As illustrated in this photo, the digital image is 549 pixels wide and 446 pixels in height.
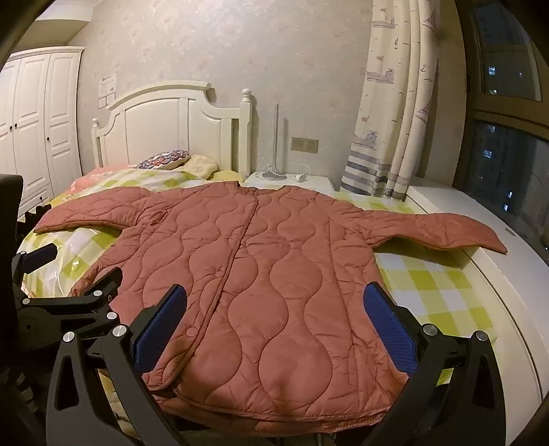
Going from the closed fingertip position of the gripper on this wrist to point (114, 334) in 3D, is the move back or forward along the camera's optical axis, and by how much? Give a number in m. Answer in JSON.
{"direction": "back", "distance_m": 0.069}

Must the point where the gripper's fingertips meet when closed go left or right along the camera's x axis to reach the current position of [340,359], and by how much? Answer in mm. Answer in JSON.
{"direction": "right", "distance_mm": 70}

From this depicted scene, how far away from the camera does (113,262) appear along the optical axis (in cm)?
29.2

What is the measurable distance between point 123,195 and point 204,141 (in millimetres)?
992

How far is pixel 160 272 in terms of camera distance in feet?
0.962

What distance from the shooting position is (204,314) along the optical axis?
24.0 cm

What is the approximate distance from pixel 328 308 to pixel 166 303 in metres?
0.219

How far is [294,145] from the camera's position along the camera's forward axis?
131.4 cm

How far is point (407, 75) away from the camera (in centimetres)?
57.9

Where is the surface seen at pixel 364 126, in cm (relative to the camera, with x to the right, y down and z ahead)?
(45.8, -52.3, 94.7)

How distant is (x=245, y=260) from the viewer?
33.7 cm

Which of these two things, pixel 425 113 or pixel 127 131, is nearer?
pixel 425 113

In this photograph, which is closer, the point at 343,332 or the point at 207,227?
the point at 343,332

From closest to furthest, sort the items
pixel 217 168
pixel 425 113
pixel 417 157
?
pixel 425 113 < pixel 417 157 < pixel 217 168

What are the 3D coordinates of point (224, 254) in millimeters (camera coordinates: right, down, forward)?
(-85, 46, 344)

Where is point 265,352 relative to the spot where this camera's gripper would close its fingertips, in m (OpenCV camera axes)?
(-0.012, 0.097, 0.070)

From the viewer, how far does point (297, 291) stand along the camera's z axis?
11.17 inches

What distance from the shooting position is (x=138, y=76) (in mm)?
1104

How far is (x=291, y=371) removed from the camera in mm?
180

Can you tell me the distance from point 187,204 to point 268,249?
26.9 cm

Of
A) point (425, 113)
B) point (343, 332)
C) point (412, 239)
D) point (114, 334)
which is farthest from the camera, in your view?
point (425, 113)

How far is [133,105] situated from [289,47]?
4.020 feet

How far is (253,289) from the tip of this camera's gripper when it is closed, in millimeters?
167

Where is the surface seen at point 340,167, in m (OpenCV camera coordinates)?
(0.431, -0.401, 1.345)

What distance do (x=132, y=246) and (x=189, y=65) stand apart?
1.429 meters

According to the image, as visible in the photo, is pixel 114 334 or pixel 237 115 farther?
pixel 237 115

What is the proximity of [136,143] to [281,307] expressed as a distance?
1.738m
